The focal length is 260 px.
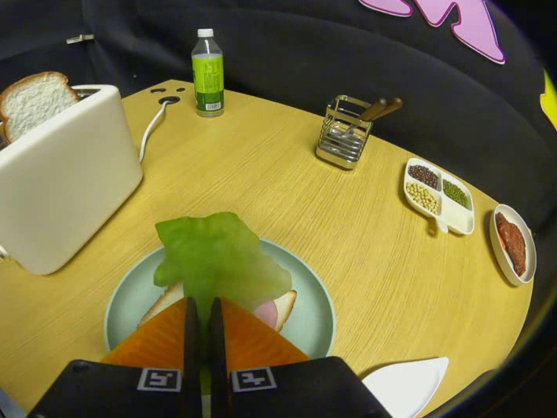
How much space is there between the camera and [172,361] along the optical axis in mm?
74

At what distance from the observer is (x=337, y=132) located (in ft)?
1.30

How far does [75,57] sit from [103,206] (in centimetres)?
85.4

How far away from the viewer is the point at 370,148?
1.623 ft

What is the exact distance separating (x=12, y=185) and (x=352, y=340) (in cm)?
34.3

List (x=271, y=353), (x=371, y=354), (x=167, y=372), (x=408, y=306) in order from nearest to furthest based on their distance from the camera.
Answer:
(x=167, y=372)
(x=271, y=353)
(x=371, y=354)
(x=408, y=306)

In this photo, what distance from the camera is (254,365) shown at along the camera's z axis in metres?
0.08

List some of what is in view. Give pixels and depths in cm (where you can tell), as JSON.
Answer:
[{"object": "cord", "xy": [152, 125]}, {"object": "plate", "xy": [319, 307], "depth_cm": 21.7}, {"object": "wire caddy", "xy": [342, 132]}, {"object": "pink slice", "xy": [269, 313]}, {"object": "toaster", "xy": [50, 181], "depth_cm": 15.8}, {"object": "greens", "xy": [218, 260]}]

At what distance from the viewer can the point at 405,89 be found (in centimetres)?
45.7

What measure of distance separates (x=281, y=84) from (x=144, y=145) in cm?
38.4

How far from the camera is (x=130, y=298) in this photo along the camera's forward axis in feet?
0.61

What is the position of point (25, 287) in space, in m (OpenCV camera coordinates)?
(-0.269, 0.110, 0.169)

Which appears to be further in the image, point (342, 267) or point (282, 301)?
point (342, 267)

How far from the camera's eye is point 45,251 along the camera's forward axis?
17.2cm

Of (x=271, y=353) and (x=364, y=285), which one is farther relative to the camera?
(x=364, y=285)

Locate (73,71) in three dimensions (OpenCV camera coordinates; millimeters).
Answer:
(-688, -583, 571)

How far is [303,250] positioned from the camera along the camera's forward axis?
0.29 metres

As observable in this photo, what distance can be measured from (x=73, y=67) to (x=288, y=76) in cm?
76.7
